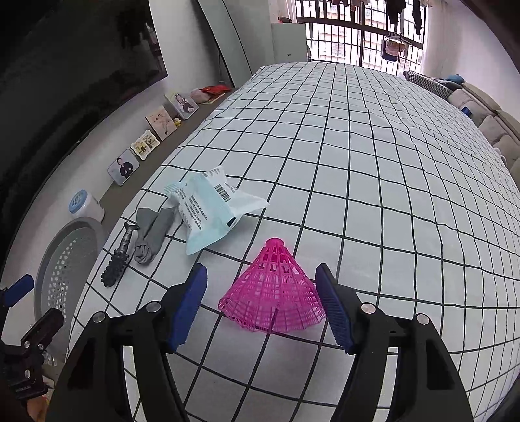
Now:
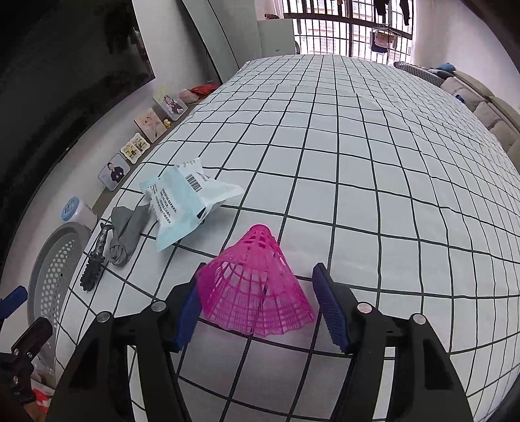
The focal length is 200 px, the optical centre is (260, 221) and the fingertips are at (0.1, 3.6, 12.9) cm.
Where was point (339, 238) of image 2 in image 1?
[348, 249]
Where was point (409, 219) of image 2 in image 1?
[409, 234]
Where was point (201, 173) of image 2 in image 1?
[227, 183]
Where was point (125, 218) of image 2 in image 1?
[150, 220]
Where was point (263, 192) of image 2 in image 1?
[282, 204]
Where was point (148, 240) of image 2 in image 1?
[174, 241]
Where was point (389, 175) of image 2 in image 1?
[393, 193]
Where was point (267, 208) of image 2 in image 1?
[286, 218]
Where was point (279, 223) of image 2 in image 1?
[296, 233]
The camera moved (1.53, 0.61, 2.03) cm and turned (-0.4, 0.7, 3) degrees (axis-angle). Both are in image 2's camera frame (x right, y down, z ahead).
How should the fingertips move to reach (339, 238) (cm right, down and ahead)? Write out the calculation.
Match in image 1: (348, 249)
Lens distortion: small
Corrected for the turn = (348, 249) rotated by (0.4, -0.7, -3) degrees = (346, 243)
Parallax in x = 346 - 339 = 7 px, too small to triangulate
Depth ≈ 14.1 cm
Right of the camera ≈ 5.9 cm
Down from the camera ≈ 1.3 cm
Offset = (right, down, depth) - fingertips = (5.9, 1.3, 14.1) - (0.1, 3.6, 12.9) = (5.8, -2.3, 1.2) cm
Between the fingers? no
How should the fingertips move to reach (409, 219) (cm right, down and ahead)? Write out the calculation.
Match in image 1: (409, 234)
Lens distortion: too large to triangulate
Depth ≈ 14.0 cm
Right of the camera ≈ 13.1 cm
Down from the camera ≈ -0.2 cm
Offset = (right, down, depth) - fingertips = (13.1, -0.2, 14.0) - (0.1, 3.6, 12.9) = (13.0, -3.8, 1.1) cm
Between the fingers? no
